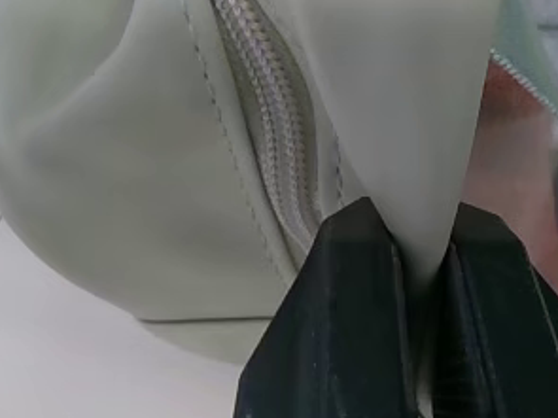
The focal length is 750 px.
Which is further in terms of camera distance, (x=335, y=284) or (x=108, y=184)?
(x=108, y=184)

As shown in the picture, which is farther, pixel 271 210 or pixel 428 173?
pixel 271 210

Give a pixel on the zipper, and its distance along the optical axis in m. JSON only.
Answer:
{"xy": [271, 91], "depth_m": 0.096}

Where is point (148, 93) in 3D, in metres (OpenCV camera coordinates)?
(-0.018, -0.016, 0.103)

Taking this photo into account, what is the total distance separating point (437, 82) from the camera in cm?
7.5

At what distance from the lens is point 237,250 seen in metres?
0.131

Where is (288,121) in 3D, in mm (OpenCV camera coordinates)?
(1, -12, 99)

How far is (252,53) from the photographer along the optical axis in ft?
0.306

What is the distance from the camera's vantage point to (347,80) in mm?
80

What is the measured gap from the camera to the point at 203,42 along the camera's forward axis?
0.095 m

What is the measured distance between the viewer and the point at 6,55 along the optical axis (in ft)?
0.384

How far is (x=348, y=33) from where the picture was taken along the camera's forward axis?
78 mm

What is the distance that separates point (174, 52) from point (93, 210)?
0.133ft

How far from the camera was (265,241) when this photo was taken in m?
0.122

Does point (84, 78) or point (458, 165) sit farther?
point (84, 78)

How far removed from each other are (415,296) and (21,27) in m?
0.073

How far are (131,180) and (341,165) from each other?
40 millimetres
